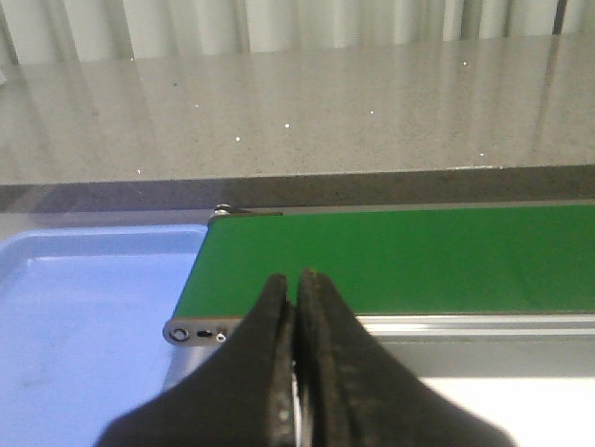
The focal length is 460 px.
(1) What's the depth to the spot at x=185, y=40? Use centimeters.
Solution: 107.6 centimeters
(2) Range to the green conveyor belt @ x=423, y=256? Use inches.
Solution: 16.3 inches
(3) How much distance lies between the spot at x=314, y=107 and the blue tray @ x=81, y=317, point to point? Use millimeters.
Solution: 429 millimeters
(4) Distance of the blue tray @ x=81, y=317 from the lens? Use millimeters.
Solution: 483 millimeters
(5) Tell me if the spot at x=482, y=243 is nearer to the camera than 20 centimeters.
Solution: no
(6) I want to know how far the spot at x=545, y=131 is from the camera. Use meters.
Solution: 0.564 meters
